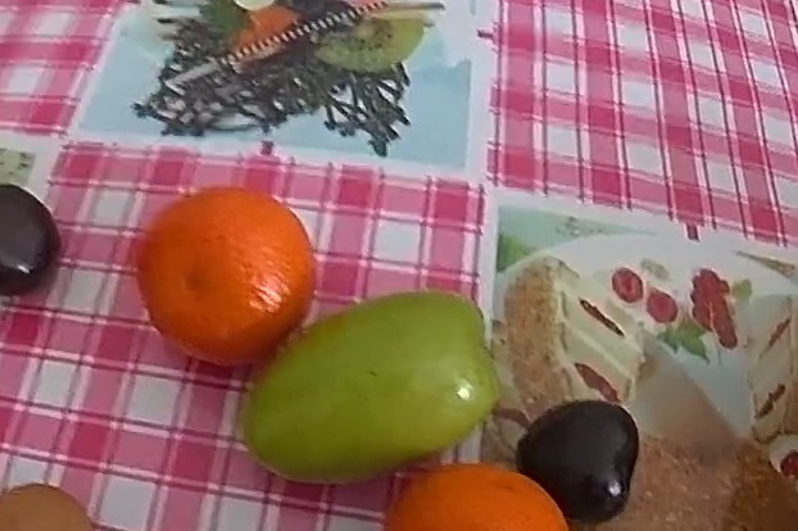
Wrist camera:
### The dark cherry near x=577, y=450 stays put; if you carried the green mango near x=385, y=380 there, would you move it right or left across the image?
Right.

### Suppose the fingers open to 7 centimeters. Is the green mango narrow enough to slip between them? (Y/N)
Y.

